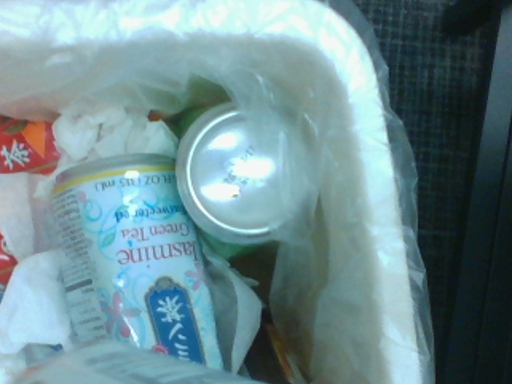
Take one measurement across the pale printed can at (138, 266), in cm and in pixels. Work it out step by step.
True size ≈ 5.9 cm
Edge pixels: (64, 280), (201, 256)
Apparent size = √((201 - 64)² + (280 - 256)²) = 139 px
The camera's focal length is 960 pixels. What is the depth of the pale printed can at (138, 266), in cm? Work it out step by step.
Depth = focal length × true size / apparent size = 960 × 5.9 / 139 = 40.7 cm
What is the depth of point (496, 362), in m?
0.63
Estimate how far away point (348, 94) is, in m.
0.34
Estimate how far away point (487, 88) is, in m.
0.62
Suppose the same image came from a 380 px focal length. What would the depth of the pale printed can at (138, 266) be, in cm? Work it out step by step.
Depth = focal length × true size / apparent size = 380 × 5.9 / 139 = 16.1 cm
